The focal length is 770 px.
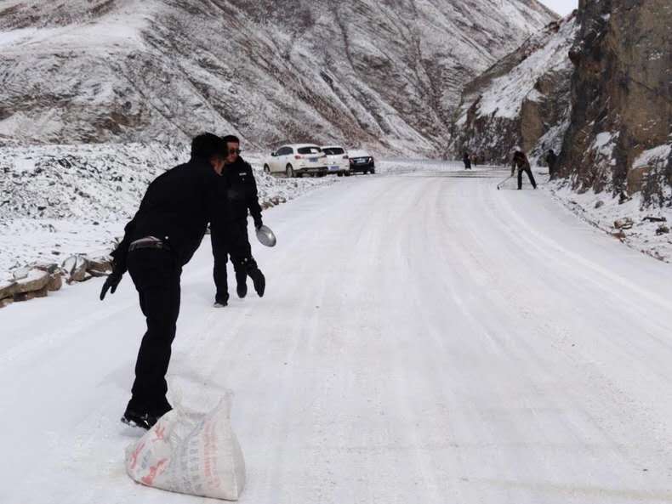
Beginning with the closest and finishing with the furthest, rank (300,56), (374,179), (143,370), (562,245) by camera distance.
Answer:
(143,370), (562,245), (374,179), (300,56)

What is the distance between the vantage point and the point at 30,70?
2068 inches

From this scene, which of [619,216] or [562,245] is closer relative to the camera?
[562,245]

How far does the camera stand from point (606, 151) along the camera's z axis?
830 inches

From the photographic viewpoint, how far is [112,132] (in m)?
48.9

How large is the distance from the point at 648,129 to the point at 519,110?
35.1 meters

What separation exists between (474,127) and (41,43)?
106ft

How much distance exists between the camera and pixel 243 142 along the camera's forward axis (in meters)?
55.9

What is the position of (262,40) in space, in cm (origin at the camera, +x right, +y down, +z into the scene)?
(-672, -1935, 7056)

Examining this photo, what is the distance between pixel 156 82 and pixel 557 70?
2698cm

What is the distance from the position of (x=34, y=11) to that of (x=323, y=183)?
168 ft

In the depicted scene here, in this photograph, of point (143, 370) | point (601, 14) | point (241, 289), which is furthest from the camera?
point (601, 14)

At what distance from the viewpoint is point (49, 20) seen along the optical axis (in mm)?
65062

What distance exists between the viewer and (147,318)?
4680 mm

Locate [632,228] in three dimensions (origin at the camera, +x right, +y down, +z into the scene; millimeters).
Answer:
(5872, -472, 15297)

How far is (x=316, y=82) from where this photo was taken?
71.8 m

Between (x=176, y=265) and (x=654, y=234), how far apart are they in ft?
38.9

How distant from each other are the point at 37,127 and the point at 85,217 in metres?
36.2

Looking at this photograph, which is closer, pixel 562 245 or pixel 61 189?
pixel 562 245

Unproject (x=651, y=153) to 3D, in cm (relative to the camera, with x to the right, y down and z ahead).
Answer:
(715, -224, 1752)

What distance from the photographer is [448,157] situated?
63562 millimetres

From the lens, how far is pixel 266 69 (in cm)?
6494
